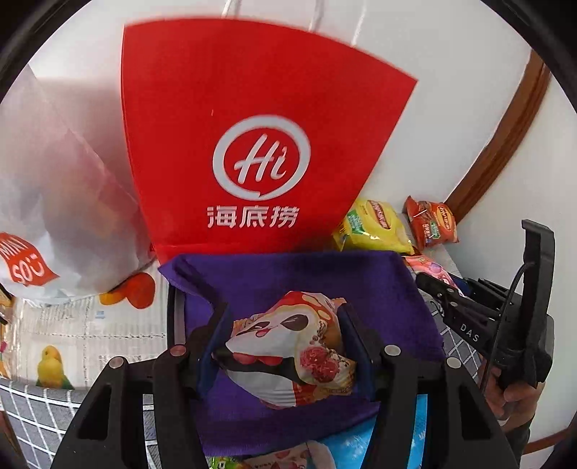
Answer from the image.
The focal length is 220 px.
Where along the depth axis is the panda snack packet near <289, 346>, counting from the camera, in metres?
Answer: Depth: 0.076 m.
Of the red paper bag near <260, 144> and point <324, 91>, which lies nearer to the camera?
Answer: Point <324, 91> is the nearer one.
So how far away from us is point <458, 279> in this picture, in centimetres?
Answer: Estimated at 18.5 cm.
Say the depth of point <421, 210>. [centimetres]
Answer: The camera is 42.5 cm from point <421, 210>.
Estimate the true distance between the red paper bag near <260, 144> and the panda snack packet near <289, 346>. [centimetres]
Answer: The distance is about 14.9 cm.
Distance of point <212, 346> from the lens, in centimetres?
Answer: Somewhere near 7.9 cm.
